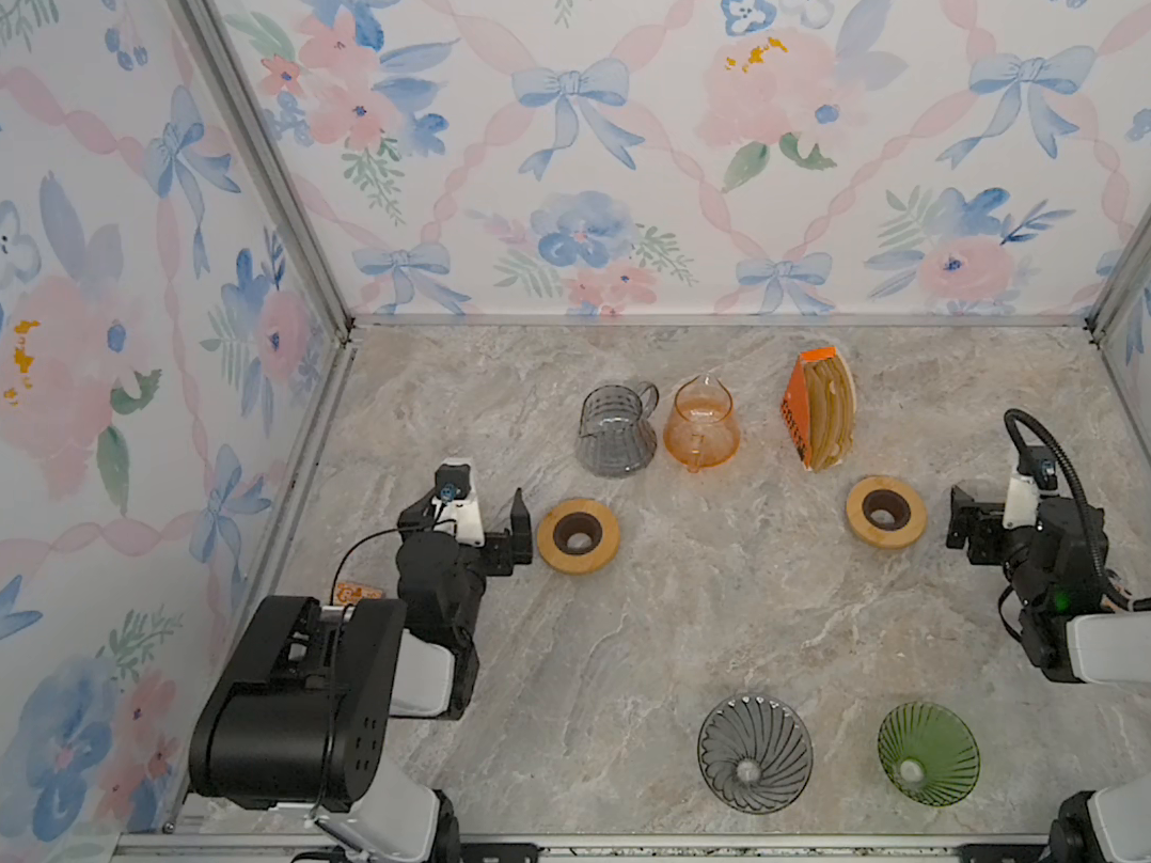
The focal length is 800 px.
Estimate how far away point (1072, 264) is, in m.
1.219
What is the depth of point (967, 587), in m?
0.966
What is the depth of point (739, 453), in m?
1.086
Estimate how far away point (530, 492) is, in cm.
104.8
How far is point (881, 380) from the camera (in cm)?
117.9
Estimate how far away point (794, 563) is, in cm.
98.4
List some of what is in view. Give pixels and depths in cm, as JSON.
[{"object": "orange coffee filter packet", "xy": [819, 398], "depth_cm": 105.0}, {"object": "clear grey glass pitcher", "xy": [615, 437], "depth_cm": 100.5}]
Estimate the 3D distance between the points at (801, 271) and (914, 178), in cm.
21.5
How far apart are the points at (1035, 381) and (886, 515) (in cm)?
35.2
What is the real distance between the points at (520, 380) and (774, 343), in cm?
38.9
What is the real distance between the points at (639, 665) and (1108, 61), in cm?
91.5
